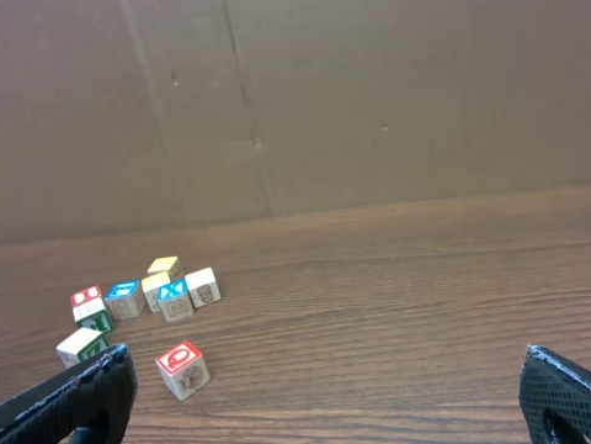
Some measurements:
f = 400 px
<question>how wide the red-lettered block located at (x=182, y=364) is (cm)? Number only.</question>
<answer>3.5</answer>
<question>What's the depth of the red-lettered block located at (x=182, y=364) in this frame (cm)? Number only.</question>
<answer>33.2</answer>
